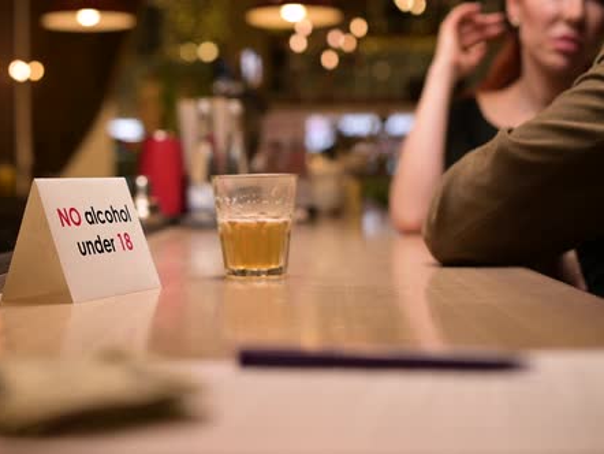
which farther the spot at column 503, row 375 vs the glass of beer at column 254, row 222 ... The glass of beer at column 254, row 222
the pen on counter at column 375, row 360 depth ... 83.6 cm
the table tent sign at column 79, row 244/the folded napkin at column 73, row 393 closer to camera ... The folded napkin
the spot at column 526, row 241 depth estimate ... 141.6 cm
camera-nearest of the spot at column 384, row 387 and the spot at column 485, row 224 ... The spot at column 384, row 387
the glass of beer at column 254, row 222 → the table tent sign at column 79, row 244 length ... 20.1 cm
